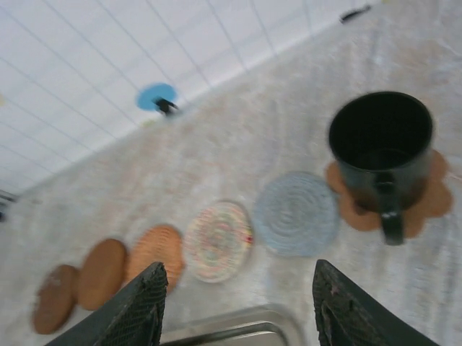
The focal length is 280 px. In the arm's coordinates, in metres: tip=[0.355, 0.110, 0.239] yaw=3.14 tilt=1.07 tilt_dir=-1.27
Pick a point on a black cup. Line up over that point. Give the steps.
Black cup: pixel (381, 148)
Where the gripper would land: (354, 319)
Offset right in the image ~ 0.066 m
Offset up in the image ~ 0.164 m
Image right, in the arm's axes = (cos(yaw), sin(yaw)) = (cos(3.14), sin(3.14)) = (-1.000, 0.002)
Image up, in the arm's axes = (-sin(yaw), cos(yaw)) = (-0.002, -1.000)
Move = offset right * image right + offset up * image up = 0.066 * (-1.000, 0.002) + 0.164 * (-0.002, -1.000) = (-0.066, -0.164) m
Target = tip + move = (0.355, 0.110) + (-0.066, -0.164) = (0.289, -0.054) m
Length of the move = sqrt((-0.066)**2 + (-0.164)**2) = 0.177 m
Lined up before the move (within 0.02 m)? 0.177 >= 0.02, so no
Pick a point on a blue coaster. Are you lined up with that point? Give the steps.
Blue coaster: pixel (297, 213)
Where the gripper would land: (354, 319)
Offset right in the image ~ -0.040 m
Offset up in the image ~ 0.114 m
Image right, in the arm's axes = (cos(yaw), sin(yaw)) = (cos(3.14), sin(3.14)) = (-1.000, 0.002)
Image up, in the arm's axes = (-sin(yaw), cos(yaw)) = (-0.002, -1.000)
Move = offset right * image right + offset up * image up = -0.040 * (-1.000, 0.002) + 0.114 * (-0.002, -1.000) = (0.040, -0.114) m
Target = tip + move = (0.355, 0.110) + (0.040, -0.114) = (0.395, -0.004) m
Length of the move = sqrt(0.040**2 + (-0.114)**2) = 0.121 m
Lined up (within 0.02 m)? 0.121 >= 0.02, so no
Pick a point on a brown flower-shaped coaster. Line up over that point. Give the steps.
Brown flower-shaped coaster: pixel (433, 198)
Where the gripper would land: (354, 319)
Offset right in the image ~ 0.096 m
Offset up in the image ~ 0.102 m
Image right, in the arm's axes = (cos(yaw), sin(yaw)) = (cos(3.14), sin(3.14)) = (-1.000, 0.002)
Image up, in the arm's axes = (-sin(yaw), cos(yaw)) = (-0.002, -1.000)
Move = offset right * image right + offset up * image up = 0.096 * (-1.000, 0.002) + 0.102 * (-0.002, -1.000) = (-0.096, -0.102) m
Target = tip + move = (0.355, 0.110) + (-0.096, -0.102) = (0.259, 0.008) m
Length of the move = sqrt((-0.096)**2 + (-0.102)**2) = 0.140 m
Lined up before the move (within 0.02 m)? 0.140 >= 0.02, so no
